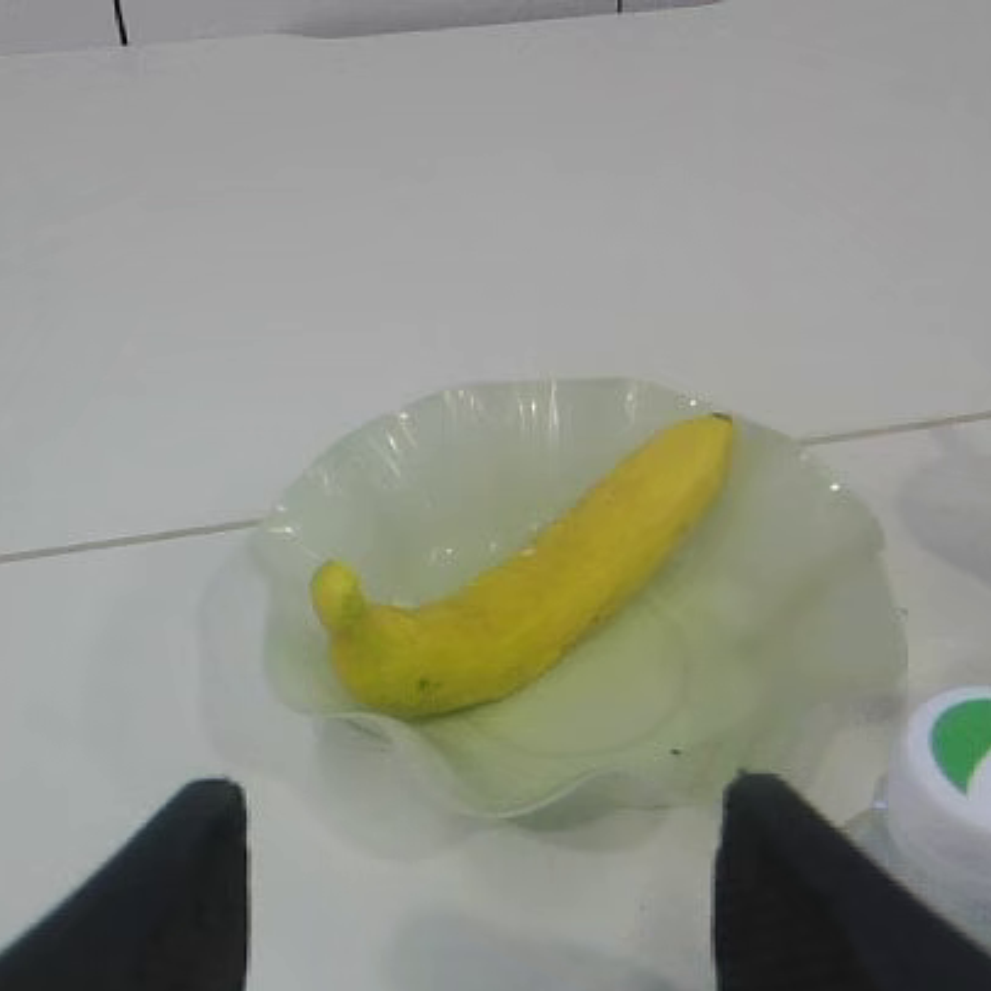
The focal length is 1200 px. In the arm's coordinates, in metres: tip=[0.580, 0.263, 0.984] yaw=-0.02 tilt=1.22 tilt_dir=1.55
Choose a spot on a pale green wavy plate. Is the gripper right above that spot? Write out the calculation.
Pale green wavy plate: at (826, 611)
Where the gripper would land: below the image
Offset right in the image ≈ 0.122 m
Offset up in the image ≈ 0.229 m
Image right, in the arm's axes = (cos(yaw), sin(yaw)) = (cos(-0.02), sin(-0.02)) = (1.000, -0.020)
Image up, in the arm's axes = (-sin(yaw), cos(yaw)) = (0.020, 1.000)
Move = offset right · image right + offset up · image up = 0.122 · (1.000, -0.020) + 0.229 · (0.020, 1.000) = (0.127, 0.227) m
Target = tip + move = (0.580, 0.263) + (0.127, 0.227) = (0.707, 0.490) m
Length of the move = √(0.127² + 0.227²) = 0.260 m
Lined up (within 0.02 m)? 0.260 ≥ 0.02, so no
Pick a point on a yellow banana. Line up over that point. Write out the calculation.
Yellow banana: at (533, 587)
Where the gripper would land: below the image
Offset right in the image ≈ 0.023 m
Offset up in the image ≈ 0.243 m
Image right, in the arm's axes = (cos(yaw), sin(yaw)) = (cos(-0.02), sin(-0.02)) = (1.000, -0.020)
Image up, in the arm's axes = (-sin(yaw), cos(yaw)) = (0.020, 1.000)
Move = offset right · image right + offset up · image up = 0.023 · (1.000, -0.020) + 0.243 · (0.020, 1.000) = (0.028, 0.243) m
Target = tip + move = (0.580, 0.263) + (0.028, 0.243) = (0.608, 0.506) m
Length of the move = √(0.028² + 0.243²) = 0.245 m
Lined up before moving (within 0.02 m)? 0.245 ≥ 0.02, so no
